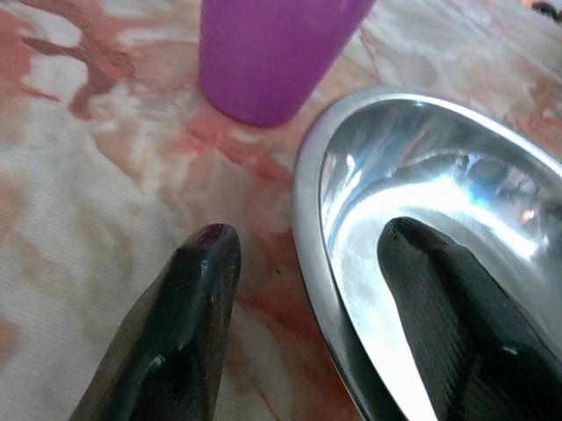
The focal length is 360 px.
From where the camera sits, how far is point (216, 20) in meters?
0.13

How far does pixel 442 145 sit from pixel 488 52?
0.29 m

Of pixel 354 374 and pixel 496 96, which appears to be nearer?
pixel 354 374

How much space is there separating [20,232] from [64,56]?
0.09 metres

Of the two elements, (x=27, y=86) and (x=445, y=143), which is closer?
(x=27, y=86)

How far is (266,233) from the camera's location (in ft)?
0.44

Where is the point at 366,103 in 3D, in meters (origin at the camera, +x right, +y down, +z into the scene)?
(0.031, -0.042, 0.138)

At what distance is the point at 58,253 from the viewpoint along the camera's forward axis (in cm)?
10.5

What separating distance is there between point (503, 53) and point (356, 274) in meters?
0.38

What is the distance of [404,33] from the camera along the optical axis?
0.31 meters

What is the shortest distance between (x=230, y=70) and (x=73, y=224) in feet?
0.27

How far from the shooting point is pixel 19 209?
0.355 ft

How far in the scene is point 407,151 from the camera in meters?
0.16

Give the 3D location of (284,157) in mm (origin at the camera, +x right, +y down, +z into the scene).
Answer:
(0, -24, 162)

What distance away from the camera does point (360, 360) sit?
0.251ft

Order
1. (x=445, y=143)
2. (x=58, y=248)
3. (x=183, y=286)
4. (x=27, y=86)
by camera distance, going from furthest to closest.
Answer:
(x=445, y=143)
(x=27, y=86)
(x=58, y=248)
(x=183, y=286)

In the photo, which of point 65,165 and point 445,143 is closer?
point 65,165

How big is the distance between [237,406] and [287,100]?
0.382ft

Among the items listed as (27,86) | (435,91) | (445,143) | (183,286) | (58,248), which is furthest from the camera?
(435,91)

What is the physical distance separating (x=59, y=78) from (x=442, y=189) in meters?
0.18

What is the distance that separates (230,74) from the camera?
14.3cm

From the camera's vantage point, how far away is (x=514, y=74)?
0.36 metres

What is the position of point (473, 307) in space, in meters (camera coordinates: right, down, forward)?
(0.033, 0.017, 0.063)
